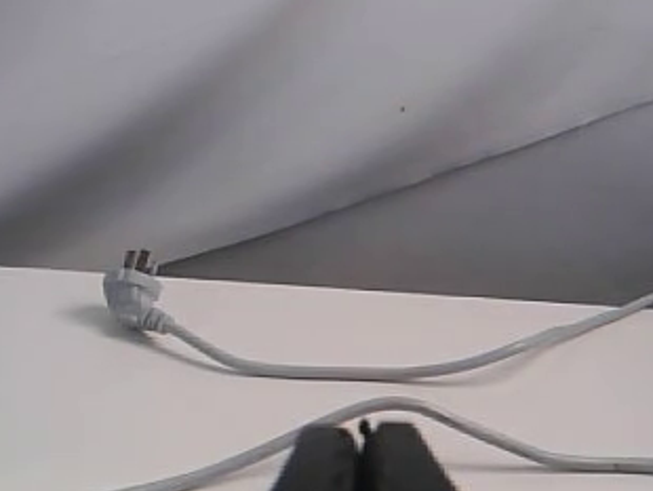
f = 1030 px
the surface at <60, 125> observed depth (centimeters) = 95
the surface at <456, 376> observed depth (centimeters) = 63
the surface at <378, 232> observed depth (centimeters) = 103
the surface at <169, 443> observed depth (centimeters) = 53
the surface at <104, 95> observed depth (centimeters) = 94
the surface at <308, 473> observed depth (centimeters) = 10
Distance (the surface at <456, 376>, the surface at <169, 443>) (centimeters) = 19
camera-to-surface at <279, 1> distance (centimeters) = 94
